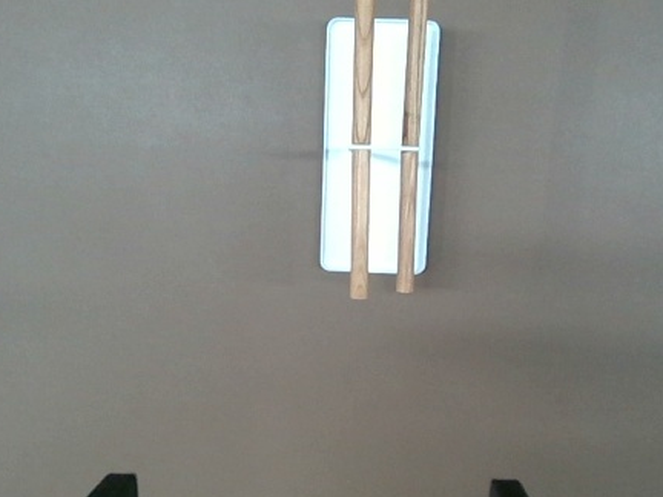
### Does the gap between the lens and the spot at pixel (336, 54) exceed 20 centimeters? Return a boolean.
true

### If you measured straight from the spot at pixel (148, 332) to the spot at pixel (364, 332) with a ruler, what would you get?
roughly 22.7 centimeters

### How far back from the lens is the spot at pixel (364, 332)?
roughly 61.4 centimeters

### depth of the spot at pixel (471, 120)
roughly 58.2 centimeters

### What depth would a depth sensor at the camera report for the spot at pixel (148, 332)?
roughly 62.6 centimeters

